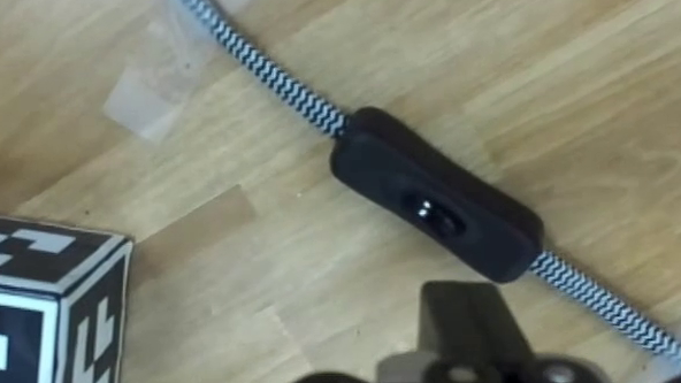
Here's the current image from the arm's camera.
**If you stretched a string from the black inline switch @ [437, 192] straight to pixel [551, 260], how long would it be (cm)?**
approximately 4 centimeters

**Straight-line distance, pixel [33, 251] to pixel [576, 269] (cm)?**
approximately 14 centimeters

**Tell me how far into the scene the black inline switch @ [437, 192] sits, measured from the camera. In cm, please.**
approximately 21 centimeters

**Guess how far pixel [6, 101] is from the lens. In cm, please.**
approximately 23 centimeters

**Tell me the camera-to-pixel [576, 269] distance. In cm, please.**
approximately 23 centimeters

